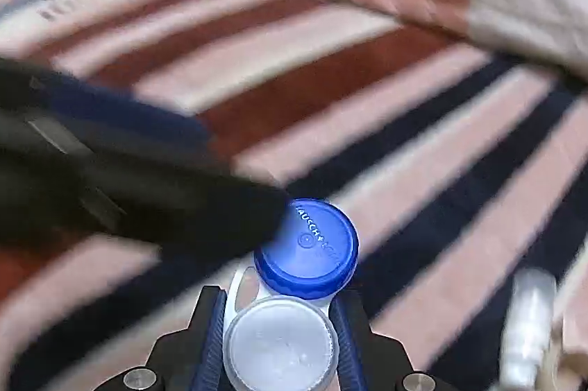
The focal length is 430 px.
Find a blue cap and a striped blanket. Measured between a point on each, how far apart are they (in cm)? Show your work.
Blue cap: pixel (309, 252), depth ≈ 11.2 cm
Striped blanket: pixel (482, 220), depth ≈ 23.4 cm
Gap in the image plane ≈ 11.7 cm
Depth gap = 23.4 - 11.2 = 12.2 cm
Total distance = √(gap in the image plane² + depth gap²) = √(11.7² + 12.2²) = 16.9 cm
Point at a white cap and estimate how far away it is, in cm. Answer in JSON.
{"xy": [281, 352], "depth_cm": 10.3}
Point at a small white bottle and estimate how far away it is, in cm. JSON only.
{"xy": [527, 331], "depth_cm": 16.6}
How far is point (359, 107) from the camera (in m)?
0.319
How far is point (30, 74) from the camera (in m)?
0.109
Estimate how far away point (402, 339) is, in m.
0.189
